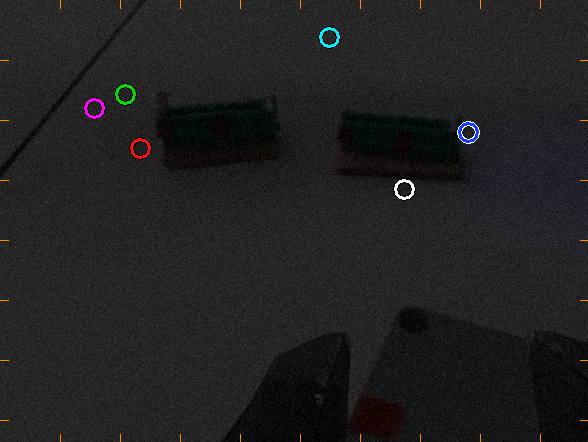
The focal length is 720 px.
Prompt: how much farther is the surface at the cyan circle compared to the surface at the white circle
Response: 8 cm

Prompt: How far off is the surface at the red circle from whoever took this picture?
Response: 31 cm

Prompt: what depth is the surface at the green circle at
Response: 34 cm

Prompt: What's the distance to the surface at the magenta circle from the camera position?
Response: 33 cm

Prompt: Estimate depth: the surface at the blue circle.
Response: 30 cm

